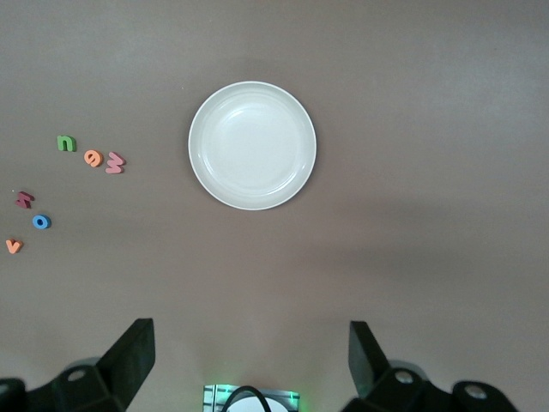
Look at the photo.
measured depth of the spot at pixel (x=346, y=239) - 582 millimeters
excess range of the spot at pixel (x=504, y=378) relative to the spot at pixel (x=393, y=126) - 131 millimeters
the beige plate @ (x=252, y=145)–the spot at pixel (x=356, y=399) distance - 472 millimeters
